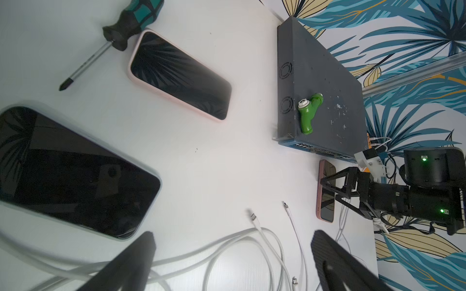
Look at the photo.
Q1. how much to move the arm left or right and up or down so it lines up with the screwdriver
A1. left: 114 millimetres and up: 132 millimetres

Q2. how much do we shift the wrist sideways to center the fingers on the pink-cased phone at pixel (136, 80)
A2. left: 121 millimetres

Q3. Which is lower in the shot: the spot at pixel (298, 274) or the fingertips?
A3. the spot at pixel (298, 274)

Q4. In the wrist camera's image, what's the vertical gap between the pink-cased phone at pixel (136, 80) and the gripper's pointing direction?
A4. up: 63 millimetres

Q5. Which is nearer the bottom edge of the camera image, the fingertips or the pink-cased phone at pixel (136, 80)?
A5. the fingertips

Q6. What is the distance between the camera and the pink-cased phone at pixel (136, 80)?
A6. 206 millimetres

